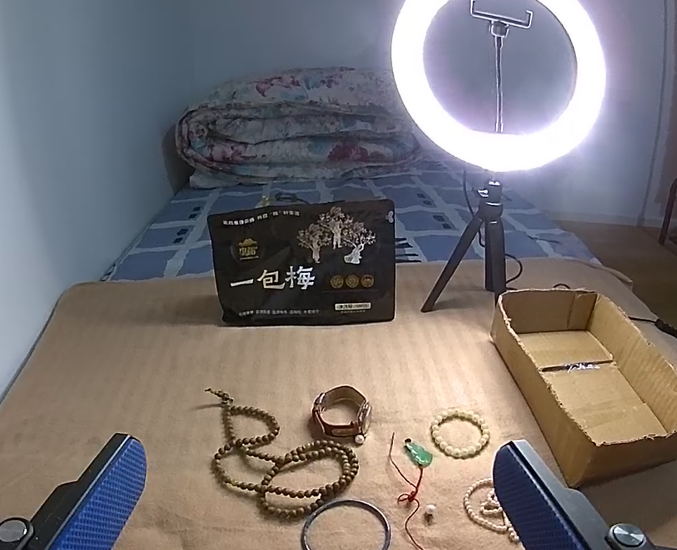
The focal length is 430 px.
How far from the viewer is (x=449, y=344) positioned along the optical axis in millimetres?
534

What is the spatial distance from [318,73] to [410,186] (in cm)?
43.1

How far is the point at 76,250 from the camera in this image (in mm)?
680

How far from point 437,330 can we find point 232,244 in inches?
11.42

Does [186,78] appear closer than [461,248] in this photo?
No

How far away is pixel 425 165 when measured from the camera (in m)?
1.446

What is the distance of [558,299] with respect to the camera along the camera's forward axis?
1.733 feet

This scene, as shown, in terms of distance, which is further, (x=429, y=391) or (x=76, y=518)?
(x=429, y=391)

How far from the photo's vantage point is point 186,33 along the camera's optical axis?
4.326 feet

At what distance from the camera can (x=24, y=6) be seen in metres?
0.441

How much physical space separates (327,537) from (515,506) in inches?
10.47

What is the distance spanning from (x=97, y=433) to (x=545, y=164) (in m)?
0.605

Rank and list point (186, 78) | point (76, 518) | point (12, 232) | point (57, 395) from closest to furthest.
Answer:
1. point (76, 518)
2. point (57, 395)
3. point (12, 232)
4. point (186, 78)

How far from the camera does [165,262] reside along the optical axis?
787 mm

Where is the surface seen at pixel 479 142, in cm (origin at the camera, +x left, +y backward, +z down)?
(-16.8, -48.1, -15.9)

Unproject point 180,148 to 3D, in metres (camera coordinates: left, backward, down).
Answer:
(0.443, -1.145, -0.370)

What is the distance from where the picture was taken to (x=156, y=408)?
0.429 m

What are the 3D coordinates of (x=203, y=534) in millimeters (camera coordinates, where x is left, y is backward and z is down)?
(111, -297, 212)

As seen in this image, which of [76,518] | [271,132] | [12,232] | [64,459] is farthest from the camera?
[271,132]

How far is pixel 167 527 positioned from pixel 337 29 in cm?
166.5

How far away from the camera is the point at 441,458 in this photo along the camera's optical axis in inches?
14.68

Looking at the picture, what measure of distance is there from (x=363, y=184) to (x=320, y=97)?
0.907ft

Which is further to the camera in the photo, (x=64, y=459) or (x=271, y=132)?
(x=271, y=132)
